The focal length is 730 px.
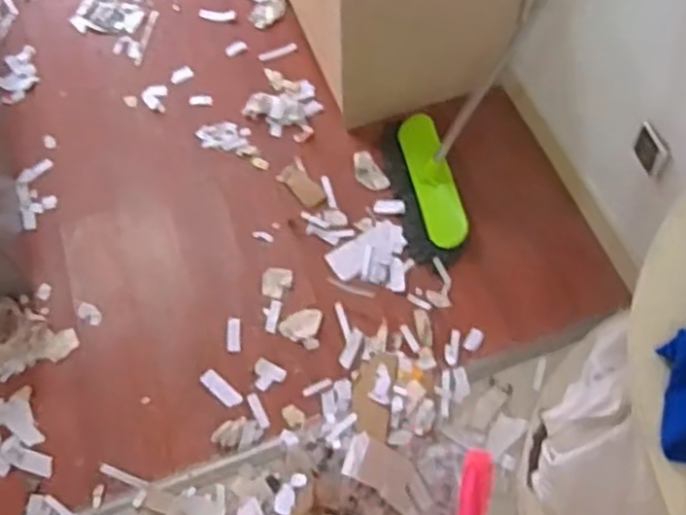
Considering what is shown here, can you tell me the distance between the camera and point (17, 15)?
84.42 inches

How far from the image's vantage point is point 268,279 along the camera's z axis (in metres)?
1.71

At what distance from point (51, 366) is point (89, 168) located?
53.3 cm

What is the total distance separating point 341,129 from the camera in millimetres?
1893

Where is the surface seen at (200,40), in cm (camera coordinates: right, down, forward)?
(-41.3, -63.2, 207.4)

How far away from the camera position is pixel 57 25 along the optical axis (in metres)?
2.12

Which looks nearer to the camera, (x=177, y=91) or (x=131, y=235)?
(x=131, y=235)

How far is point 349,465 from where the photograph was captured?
1478 mm

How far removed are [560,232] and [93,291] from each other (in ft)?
3.61

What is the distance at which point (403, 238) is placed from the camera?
68.92 inches

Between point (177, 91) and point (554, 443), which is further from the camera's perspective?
point (177, 91)

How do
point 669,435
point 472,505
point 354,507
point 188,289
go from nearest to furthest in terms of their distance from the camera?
point 669,435 < point 472,505 < point 354,507 < point 188,289

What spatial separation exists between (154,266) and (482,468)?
0.88m

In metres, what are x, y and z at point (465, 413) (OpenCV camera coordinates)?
(0.255, 0.319, 1.556)

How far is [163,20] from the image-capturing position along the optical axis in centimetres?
211.3

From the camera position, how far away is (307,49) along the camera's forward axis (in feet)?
6.53

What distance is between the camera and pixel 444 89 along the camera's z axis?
1822 mm

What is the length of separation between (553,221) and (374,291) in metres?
0.46

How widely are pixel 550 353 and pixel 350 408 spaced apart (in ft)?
1.46

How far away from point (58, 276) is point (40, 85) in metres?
0.63

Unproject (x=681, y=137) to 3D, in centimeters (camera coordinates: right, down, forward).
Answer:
(63.0, -22.6, 135.8)

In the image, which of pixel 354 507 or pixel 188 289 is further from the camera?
pixel 188 289

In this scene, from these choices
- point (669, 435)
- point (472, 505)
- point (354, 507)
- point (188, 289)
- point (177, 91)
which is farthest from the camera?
point (177, 91)
